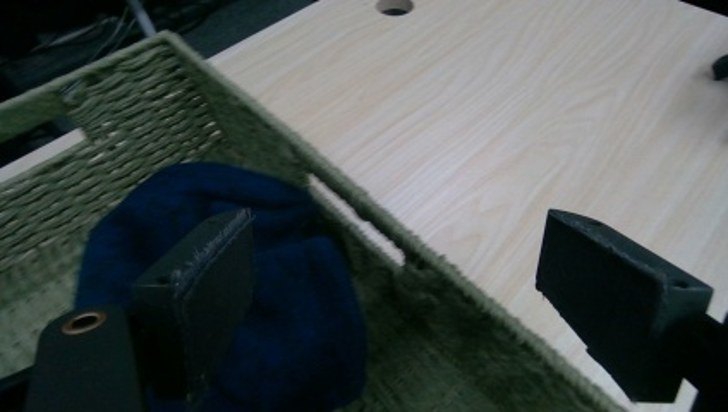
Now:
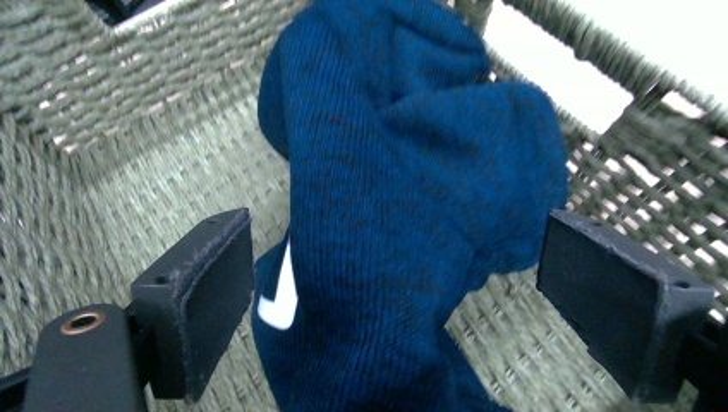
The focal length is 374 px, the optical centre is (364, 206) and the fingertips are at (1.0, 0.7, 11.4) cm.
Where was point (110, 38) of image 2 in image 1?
out of view
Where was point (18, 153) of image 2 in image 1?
out of view
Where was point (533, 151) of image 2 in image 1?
[328, 305]
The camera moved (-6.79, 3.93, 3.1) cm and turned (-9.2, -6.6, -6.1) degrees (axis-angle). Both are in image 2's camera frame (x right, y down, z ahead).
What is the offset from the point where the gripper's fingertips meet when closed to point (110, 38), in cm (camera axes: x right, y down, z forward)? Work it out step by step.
Match in image 1: out of view, so can't triangulate
Depth by eye ≈ 23.6 cm
Right of the camera ≈ -16.2 cm
Down from the camera ≈ -10.7 cm
Offset = (right, down, depth) − fingertips = (-16.2, -10.7, 23.6) − (1.0, 0.7, 11.4) = (-17.2, -11.4, 12.2) cm
Between the fingers? no
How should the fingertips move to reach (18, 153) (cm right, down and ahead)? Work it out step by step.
Match in image 1: out of view, so can't triangulate
Depth by eye ≈ 22.5 cm
Right of the camera ≈ -21.0 cm
Down from the camera ≈ -3.2 cm
Offset = (right, down, depth) − fingertips = (-21.0, -3.2, 22.5) − (1.0, 0.7, 11.4) = (-22.0, -3.9, 11.1) cm
Between the fingers? no
